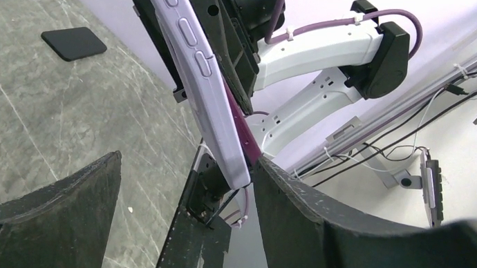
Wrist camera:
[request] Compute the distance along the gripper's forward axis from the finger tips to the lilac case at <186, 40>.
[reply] approximately 16 mm
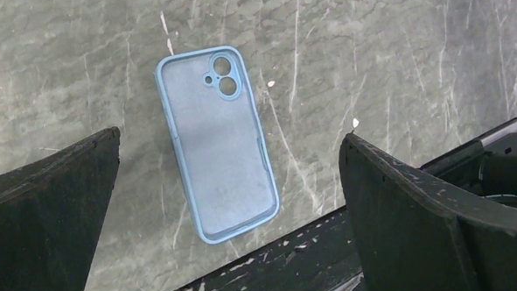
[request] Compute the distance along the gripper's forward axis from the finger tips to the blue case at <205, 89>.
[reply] approximately 121 mm
